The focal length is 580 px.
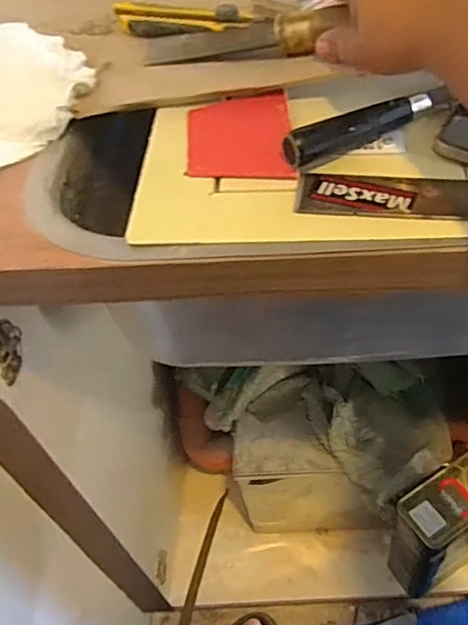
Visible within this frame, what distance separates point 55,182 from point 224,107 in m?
0.147

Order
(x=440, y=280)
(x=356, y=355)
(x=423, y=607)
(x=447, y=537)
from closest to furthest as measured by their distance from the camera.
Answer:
(x=440, y=280), (x=356, y=355), (x=447, y=537), (x=423, y=607)

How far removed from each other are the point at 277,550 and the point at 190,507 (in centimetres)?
19.3

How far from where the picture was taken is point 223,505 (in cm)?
106.5

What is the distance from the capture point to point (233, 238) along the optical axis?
413 millimetres

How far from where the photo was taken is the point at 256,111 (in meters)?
0.494

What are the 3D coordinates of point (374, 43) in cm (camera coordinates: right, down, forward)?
(9.9, -17.8, 40.3)

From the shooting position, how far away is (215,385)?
906 millimetres

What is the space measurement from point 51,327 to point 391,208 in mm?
397

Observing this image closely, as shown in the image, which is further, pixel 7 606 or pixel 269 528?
pixel 269 528

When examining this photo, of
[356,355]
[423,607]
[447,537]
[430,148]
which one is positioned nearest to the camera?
[430,148]

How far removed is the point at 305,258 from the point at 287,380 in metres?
0.555

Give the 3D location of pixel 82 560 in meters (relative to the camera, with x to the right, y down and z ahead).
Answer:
(-0.197, 0.338, 0.780)

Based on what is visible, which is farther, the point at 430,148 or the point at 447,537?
the point at 447,537

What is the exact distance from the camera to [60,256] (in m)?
0.421

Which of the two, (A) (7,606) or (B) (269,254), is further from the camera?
(A) (7,606)

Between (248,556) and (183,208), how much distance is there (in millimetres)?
766

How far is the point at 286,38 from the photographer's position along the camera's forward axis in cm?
50.0

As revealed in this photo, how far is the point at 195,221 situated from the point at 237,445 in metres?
0.551

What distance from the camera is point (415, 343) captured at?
1.598ft

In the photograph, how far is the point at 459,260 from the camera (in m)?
0.383

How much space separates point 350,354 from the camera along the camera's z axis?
50.8 cm

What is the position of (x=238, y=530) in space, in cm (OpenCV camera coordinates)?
(1.3, 40.6, 102.9)
